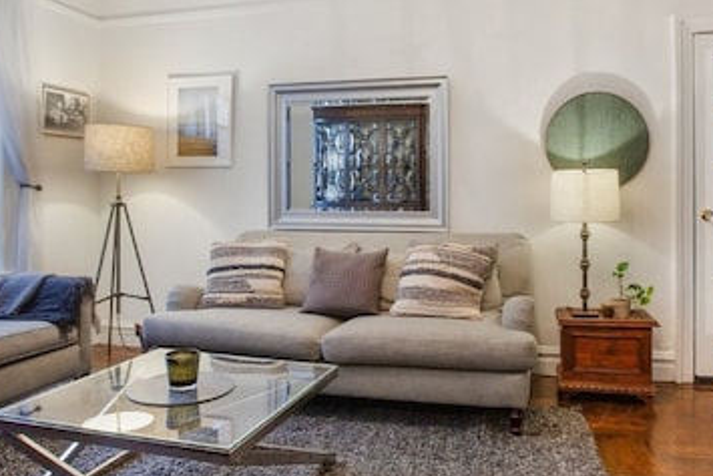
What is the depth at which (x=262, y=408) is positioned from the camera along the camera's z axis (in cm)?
217

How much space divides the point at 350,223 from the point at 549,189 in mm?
1287

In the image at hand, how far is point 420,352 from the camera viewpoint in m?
2.89

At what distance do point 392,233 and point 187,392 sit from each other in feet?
6.69

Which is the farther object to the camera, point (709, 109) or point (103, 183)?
point (103, 183)

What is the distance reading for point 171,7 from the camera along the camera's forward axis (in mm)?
4465

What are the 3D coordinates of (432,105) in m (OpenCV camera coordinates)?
(0.49, -0.84, 3.94)

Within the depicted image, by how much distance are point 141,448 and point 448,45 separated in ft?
9.70

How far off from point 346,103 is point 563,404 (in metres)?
2.25

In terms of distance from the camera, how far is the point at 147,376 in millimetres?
2526

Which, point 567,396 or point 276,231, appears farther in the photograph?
point 276,231

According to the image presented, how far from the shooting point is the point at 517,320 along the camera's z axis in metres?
3.03

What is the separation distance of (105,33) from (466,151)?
9.16 feet

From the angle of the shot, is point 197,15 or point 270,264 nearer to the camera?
point 270,264

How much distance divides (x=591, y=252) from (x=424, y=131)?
1.26 metres

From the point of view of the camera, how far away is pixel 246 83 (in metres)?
4.35

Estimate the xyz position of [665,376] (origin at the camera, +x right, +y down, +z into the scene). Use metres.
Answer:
(1.80, 0.80, 3.63)

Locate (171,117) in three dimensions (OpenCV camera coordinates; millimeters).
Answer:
(-1303, -863, 4522)

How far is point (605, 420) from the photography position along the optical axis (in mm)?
3031

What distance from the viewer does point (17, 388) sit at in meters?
3.02

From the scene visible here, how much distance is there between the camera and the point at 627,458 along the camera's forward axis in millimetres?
2597
